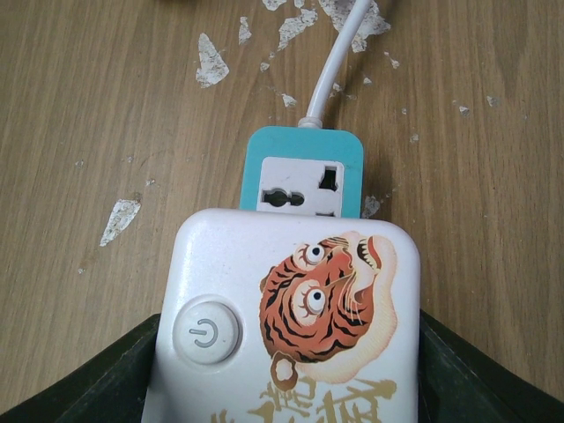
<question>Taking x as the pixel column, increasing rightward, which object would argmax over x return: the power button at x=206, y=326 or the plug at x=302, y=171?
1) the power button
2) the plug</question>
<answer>2) the plug</answer>
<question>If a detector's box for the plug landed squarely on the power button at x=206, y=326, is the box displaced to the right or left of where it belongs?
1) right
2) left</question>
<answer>2) left</answer>
